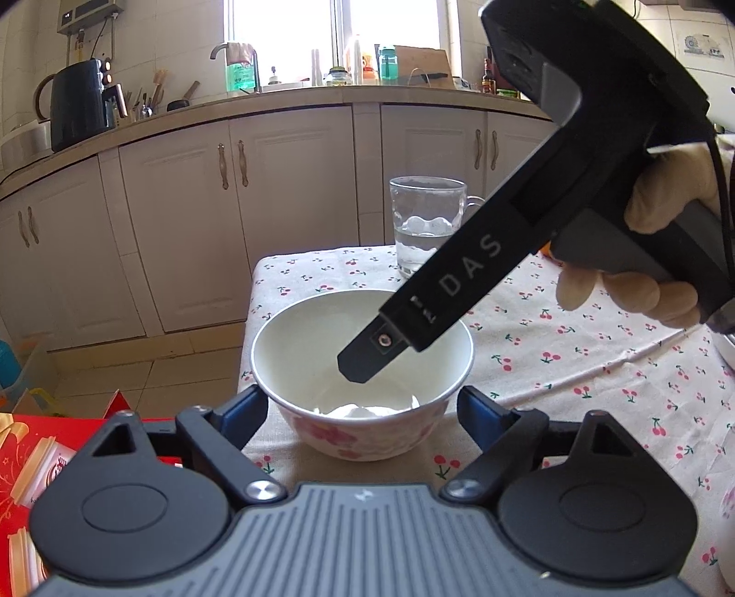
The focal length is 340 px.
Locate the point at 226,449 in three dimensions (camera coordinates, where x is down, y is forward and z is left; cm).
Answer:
(3.4, 7.2, 3.3)

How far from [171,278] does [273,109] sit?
0.654 meters

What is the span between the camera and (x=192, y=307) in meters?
1.115

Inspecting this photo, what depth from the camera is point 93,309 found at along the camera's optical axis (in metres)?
1.008

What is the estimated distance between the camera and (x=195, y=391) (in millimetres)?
1023

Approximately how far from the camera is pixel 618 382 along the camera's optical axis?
0.218 meters

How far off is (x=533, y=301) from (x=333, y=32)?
1.533 metres

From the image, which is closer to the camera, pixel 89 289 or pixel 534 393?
pixel 534 393

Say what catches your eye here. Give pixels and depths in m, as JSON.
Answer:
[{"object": "white bowl", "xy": [317, 349], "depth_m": 0.191}, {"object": "cherry-print tablecloth", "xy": [574, 368], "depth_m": 0.239}]

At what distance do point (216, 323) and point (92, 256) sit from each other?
21.64 inches

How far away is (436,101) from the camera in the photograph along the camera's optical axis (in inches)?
35.88

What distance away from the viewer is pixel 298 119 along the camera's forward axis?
35.07 inches

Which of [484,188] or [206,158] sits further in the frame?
[484,188]

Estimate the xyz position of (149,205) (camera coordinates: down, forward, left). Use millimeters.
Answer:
(-330, 900, 700)

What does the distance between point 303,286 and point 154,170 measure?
33.90 inches

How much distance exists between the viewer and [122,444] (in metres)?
0.072

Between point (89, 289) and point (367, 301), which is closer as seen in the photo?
point (367, 301)

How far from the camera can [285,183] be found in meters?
0.984
